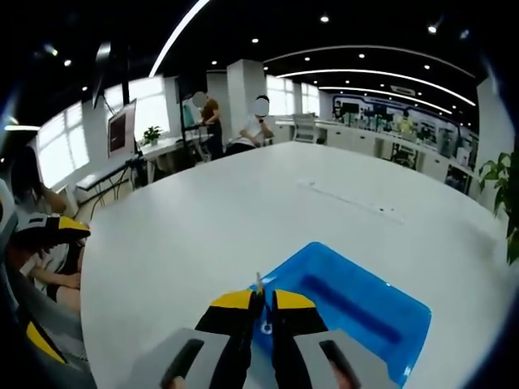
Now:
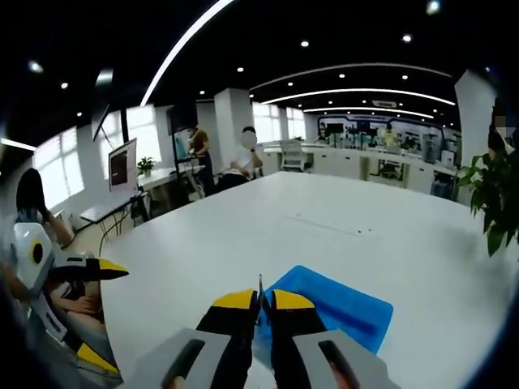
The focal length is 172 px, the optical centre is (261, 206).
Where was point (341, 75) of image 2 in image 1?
[361, 55]
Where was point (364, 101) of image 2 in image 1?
[382, 85]
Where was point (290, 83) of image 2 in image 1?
[307, 58]
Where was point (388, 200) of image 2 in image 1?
[407, 182]
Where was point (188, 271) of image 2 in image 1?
[178, 240]
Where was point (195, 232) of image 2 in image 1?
[193, 197]
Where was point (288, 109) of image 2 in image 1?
[303, 85]
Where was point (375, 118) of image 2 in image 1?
[391, 104]
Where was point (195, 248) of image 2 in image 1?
[191, 214]
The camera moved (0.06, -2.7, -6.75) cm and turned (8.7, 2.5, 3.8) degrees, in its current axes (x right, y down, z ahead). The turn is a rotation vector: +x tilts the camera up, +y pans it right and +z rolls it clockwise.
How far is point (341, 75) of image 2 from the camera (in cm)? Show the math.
In image 1: (361, 55)
Lens distortion: too large to triangulate
Depth by eye ~ 236.5 cm
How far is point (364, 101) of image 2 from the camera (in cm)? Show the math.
In image 1: (382, 85)
Lens distortion: too large to triangulate
Depth by eye ~ 361.7 cm
